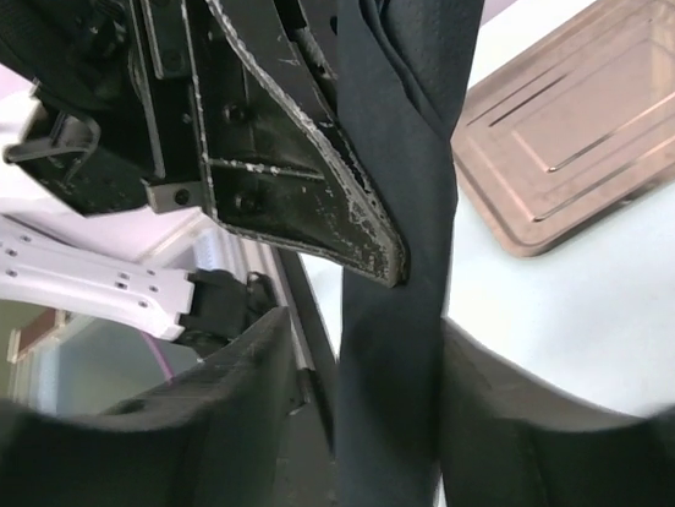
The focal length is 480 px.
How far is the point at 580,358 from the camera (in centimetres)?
41.7

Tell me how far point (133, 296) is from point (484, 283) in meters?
0.354

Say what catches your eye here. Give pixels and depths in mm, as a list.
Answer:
- napkin [391, 211]: 119 mm

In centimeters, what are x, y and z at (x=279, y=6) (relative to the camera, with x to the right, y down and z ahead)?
(-1.8, -7.6, 14.9)

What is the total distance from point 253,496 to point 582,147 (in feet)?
1.710

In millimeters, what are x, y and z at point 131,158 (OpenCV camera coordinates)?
(-108, -49, 255)

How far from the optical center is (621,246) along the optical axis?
44.0 centimetres

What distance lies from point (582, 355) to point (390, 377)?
357 mm

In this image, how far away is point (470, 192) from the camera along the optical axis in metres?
0.549

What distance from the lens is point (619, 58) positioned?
0.528m

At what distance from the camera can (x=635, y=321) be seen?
15.98 inches

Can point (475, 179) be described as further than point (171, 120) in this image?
Yes

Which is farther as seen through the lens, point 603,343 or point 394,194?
point 603,343

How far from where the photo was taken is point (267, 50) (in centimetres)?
14.0

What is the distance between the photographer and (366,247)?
0.124 metres

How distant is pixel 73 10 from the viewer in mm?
202

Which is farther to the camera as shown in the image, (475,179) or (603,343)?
(475,179)

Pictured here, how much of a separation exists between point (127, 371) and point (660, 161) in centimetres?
76.1
